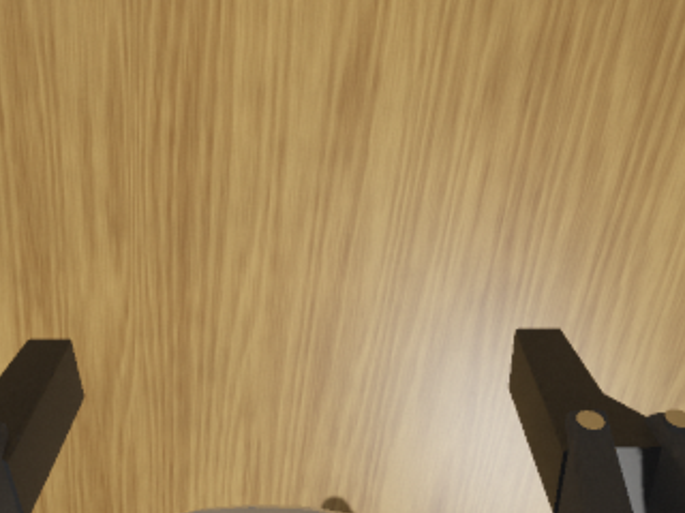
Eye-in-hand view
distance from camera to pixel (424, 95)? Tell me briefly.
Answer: In this image, the depth of pixel (424, 95) is roughly 227 mm.
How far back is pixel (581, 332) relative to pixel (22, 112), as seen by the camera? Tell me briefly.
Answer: The difference in camera distance, pixel (581, 332) minus pixel (22, 112), is 46 mm.
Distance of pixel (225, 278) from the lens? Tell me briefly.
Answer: The camera is separated from pixel (225, 278) by 259 mm.
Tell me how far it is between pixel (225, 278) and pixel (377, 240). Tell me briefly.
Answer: The segment joining pixel (225, 278) and pixel (377, 240) has a length of 58 mm.
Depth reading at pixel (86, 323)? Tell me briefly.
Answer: The depth of pixel (86, 323) is 268 mm.
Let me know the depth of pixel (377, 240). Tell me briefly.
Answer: From the lens, pixel (377, 240) is about 253 mm away.
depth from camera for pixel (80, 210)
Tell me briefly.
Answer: Measured from the camera, pixel (80, 210) is 245 mm away.
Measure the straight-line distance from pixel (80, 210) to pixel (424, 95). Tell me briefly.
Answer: Taking depth into account, pixel (80, 210) and pixel (424, 95) are 125 mm apart.
